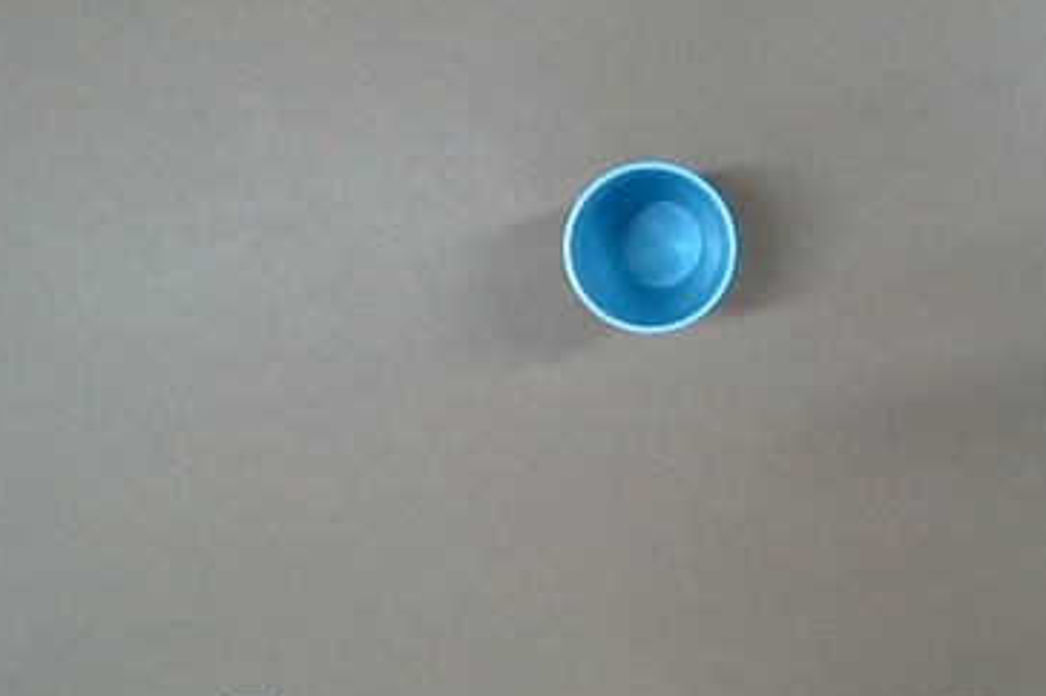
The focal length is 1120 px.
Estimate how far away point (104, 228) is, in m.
0.606
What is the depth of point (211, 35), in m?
0.593
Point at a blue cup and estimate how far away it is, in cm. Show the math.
Pixel: (653, 240)
Edge pixels: (650, 162), (650, 332)
Size in pixels = 332 - 162 = 170 px
Real size ≈ 8.4 cm
Distance from the camera = focal length · real size / size in pixels = 1120 · 8.4 / 170 = 55.3 cm
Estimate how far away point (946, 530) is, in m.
0.628
